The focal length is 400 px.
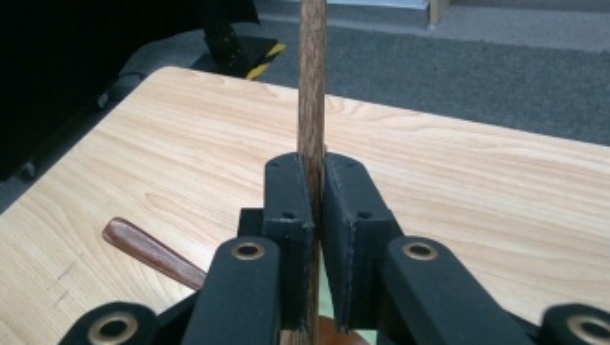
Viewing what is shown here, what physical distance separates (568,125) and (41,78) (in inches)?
60.99

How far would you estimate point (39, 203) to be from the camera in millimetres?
424

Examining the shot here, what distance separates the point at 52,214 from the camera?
40.9cm

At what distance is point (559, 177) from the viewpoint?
309mm

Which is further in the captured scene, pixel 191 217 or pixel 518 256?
pixel 191 217

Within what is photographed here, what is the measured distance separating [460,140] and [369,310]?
0.300m

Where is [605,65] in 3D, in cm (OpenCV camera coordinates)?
(82.5, -29.5, 115.5)

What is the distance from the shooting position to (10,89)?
3.846 feet

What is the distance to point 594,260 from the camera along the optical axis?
266 mm

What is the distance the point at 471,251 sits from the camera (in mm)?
287

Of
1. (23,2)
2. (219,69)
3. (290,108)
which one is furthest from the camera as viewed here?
(219,69)

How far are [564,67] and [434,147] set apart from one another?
107.7cm

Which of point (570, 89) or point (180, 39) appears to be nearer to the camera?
point (570, 89)

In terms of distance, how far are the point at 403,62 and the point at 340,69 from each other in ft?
0.696

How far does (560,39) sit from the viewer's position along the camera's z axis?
4.125 feet

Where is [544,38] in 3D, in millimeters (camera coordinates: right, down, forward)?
(735, -416, 1278)

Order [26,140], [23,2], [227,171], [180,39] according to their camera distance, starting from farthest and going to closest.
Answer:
1. [180,39]
2. [26,140]
3. [23,2]
4. [227,171]

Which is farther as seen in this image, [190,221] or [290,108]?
[290,108]

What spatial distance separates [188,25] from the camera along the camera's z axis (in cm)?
160.8

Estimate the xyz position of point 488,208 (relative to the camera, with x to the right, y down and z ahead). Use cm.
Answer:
(13.4, 2.6, 30.5)

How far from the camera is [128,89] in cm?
159.4

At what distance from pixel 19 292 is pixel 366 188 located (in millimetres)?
397

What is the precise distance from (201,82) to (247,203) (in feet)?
0.710
